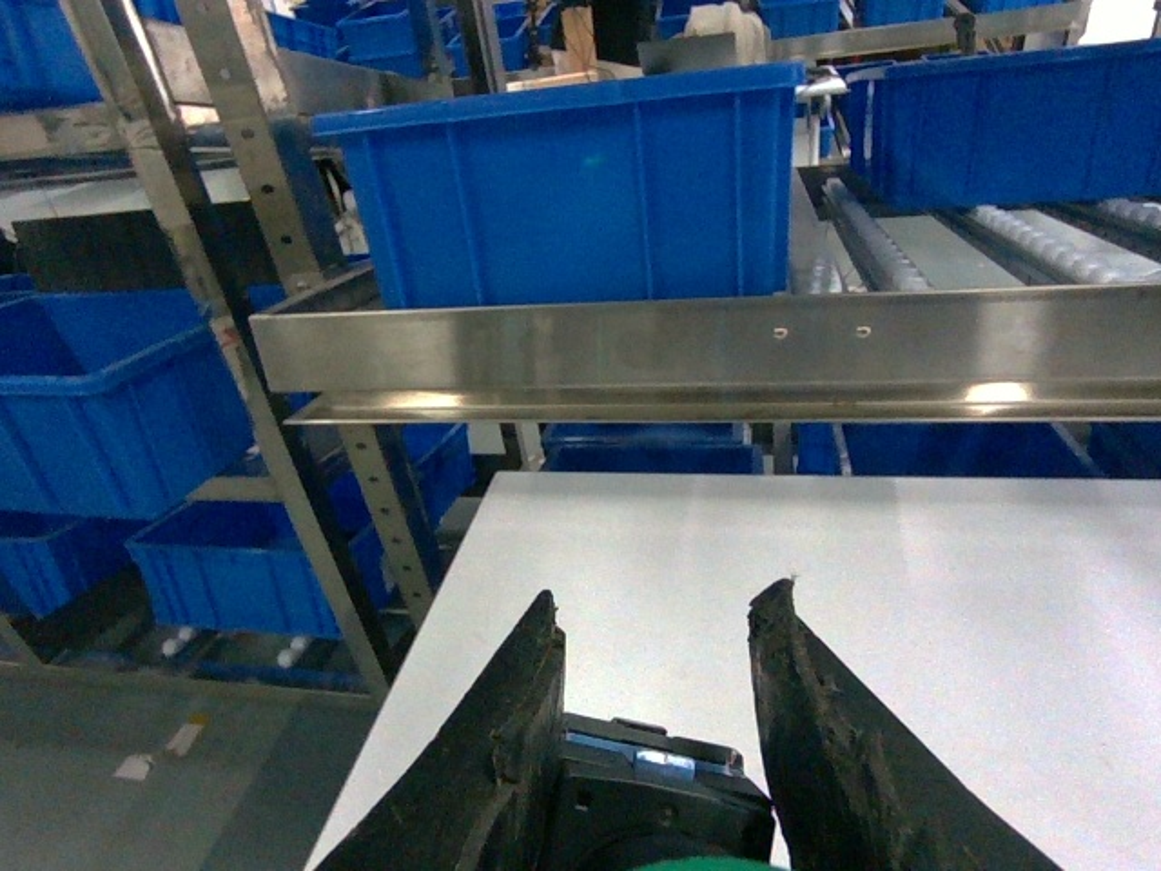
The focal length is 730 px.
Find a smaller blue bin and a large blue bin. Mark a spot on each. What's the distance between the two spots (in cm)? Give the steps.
Smaller blue bin: at (55, 557), depth ≈ 122.9 cm
Large blue bin: at (965, 131), depth ≈ 87.4 cm
Difference across the image ≈ 148.3 cm
Depth difference = 122.9 − 87.4 = 35.5 cm
Distance = √(difference across the image² + depth difference²) = √(148.3² + 35.5²) = 152.5 cm
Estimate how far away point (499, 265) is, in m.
0.549
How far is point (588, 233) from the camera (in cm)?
52.4
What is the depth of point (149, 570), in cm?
119.6
